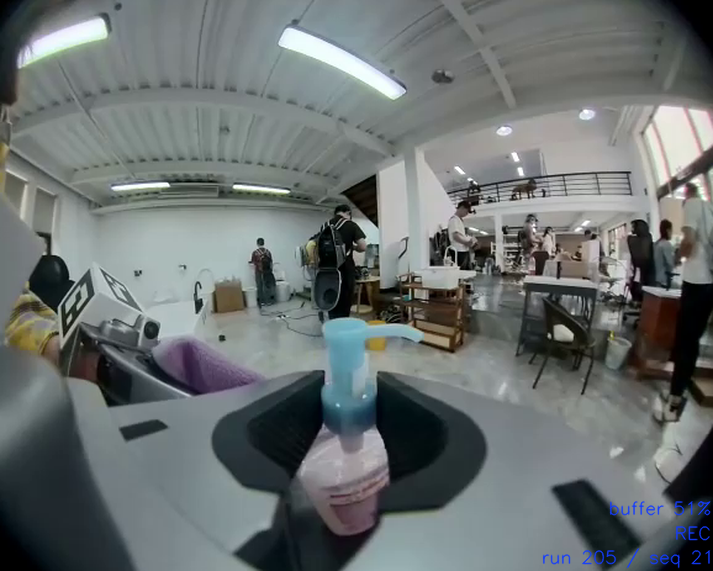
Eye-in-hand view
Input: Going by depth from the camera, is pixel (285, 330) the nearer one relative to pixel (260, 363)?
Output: no
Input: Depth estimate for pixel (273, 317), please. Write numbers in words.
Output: three hundred twenty-three centimetres
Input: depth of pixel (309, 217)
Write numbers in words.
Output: five hundred centimetres
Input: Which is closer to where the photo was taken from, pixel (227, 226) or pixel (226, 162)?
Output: pixel (226, 162)
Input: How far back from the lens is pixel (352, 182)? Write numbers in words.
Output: three hundred sixty-seven centimetres
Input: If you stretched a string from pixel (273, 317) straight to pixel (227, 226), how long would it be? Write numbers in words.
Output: two hundred sixty-six centimetres
